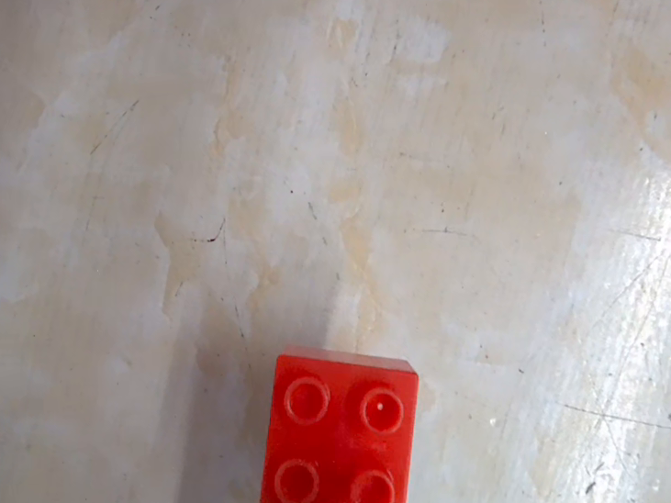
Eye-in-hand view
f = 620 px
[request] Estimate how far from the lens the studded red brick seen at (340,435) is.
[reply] approx. 135 millimeters
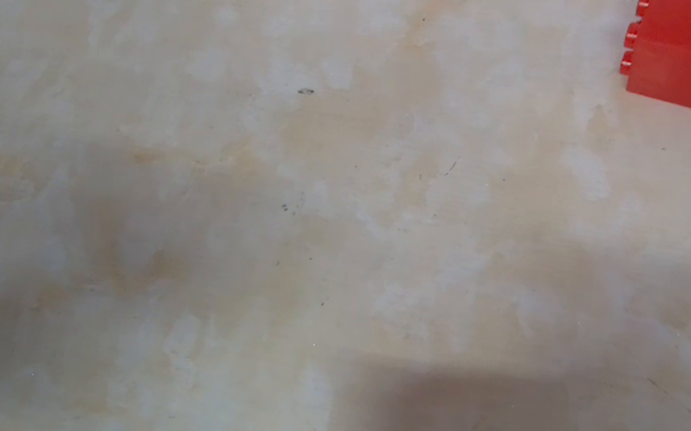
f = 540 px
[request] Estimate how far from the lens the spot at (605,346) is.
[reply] approx. 182 millimeters
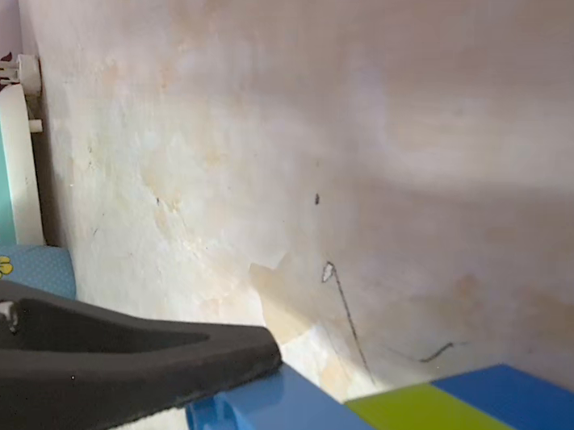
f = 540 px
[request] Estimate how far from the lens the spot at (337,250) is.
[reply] approx. 164 millimeters
